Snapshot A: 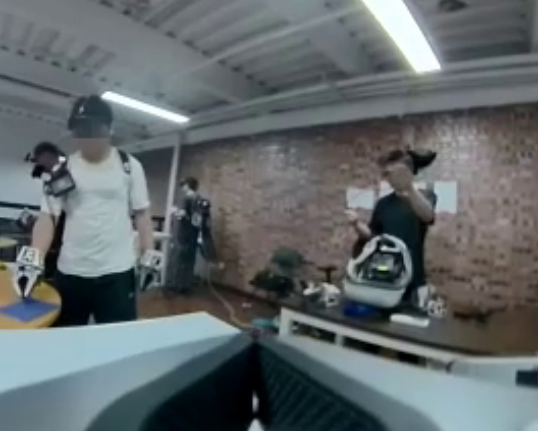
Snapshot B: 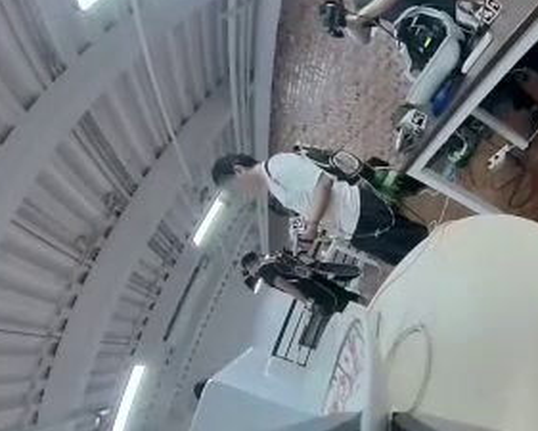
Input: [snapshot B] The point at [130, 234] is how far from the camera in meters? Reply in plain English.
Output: It's roughly 3.01 meters from the lens.
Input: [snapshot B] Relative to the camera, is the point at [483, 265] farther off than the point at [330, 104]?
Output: Nope
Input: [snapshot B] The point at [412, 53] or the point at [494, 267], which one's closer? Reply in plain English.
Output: Should be the point at [494, 267].
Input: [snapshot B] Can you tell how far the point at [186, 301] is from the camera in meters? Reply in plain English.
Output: I'd say 4.83 meters.
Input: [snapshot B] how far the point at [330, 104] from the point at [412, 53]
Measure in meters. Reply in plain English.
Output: approx 2.19 meters
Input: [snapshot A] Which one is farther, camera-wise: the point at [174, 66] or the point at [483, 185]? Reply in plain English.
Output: The point at [174, 66], it's more distant.
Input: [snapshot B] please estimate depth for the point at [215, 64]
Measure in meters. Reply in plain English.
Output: Its depth is about 3.50 meters.
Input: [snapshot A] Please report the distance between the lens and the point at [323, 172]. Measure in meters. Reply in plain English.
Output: It's roughly 3.47 meters from the lens.
